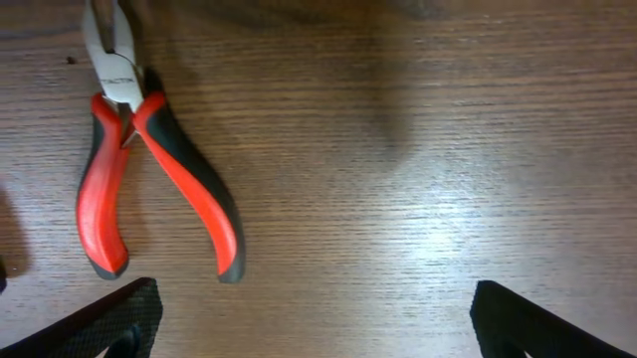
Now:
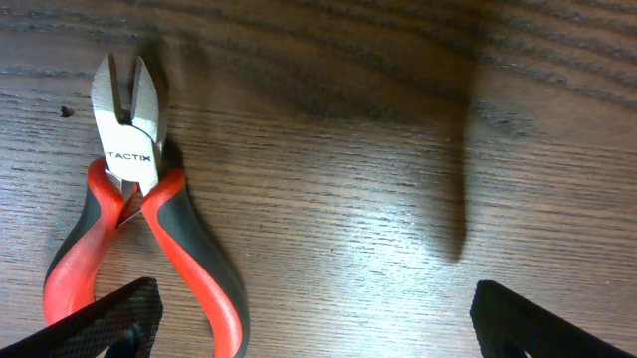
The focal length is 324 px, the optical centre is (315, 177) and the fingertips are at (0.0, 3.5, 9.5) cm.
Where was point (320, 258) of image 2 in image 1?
[291, 163]
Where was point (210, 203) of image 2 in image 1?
[191, 123]
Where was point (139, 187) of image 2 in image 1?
[130, 108]
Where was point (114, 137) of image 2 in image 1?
[105, 66]
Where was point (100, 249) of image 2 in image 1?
[110, 169]
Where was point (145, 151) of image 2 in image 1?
[129, 74]
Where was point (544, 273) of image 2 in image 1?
[493, 151]
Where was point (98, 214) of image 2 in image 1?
[103, 135]
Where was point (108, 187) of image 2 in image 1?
[107, 110]
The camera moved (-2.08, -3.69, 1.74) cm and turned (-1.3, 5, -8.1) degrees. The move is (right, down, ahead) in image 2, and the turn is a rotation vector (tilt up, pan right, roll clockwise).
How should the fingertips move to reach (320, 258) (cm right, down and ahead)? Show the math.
Same point in image 1: (291, 163)
Lens distortion: small
Corrected for the turn = (291, 163) rotated by (1.3, -5, 8.1) degrees = (265, 150)
Parallax in y = 150 - 258 = -108 px
Pixels from centre = 150 - 177 = -27 px
Depth = (focal length × move down - pixels from centre × move ahead) / parallax = (324 × (-3.69) - (-27) × 1.74) / (-108) = (-1195.56 - (-46.98)) / (-108) = -1148.58 / (-108) = 10.6 cm
Right of the camera = (x - centre x) × depth / focal length = (320 - 315) × 10.6 / 324 = 0.2 cm
Down from the camera = (y - centre y) × depth / focal length = (258 - 177) × 10.6 / 324 = 2.6 cm
Offset = (right, down, depth) - fingertips = (0.2, 2.6, 10.6) - (0.0, 3.5, 9.5) = (0.2, -0.9, 1.1) cm
Would the fingertips close on that exact spot? maybe
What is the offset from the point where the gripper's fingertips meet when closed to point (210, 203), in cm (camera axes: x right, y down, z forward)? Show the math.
Same point in image 1: (191, 123)
Lens distortion: small
Corrected for the turn = (191, 123) rotated by (1.3, -5, 8.1) degrees = (167, 94)
Parallax in y = 94 - 203 = -109 px
Pixels from centre = 94 - 177 = -83 px
Depth = (focal length × move down - pixels from centre × move ahead) / parallax = (324 × (-3.69) - (-83) × 1.74) / (-109) = (-1195.56 - (-144.42)) / (-109) = -1051.14 / (-109) = 9.6 cm
Right of the camera = (x - centre x) × depth / focal length = (210 - 315) × 9.6 / 324 = -3.1 cm
Down from the camera = (y - centre y) × depth / focal length = (203 - 177) × 9.6 / 324 = 0.8 cm
Offset = (right, down, depth) - fingertips = (-3.1, 0.8, 9.6) - (0.0, 3.5, 9.5) = (-3.1, -2.7, 0.1) cm
Would the fingertips close on that exact spot? no
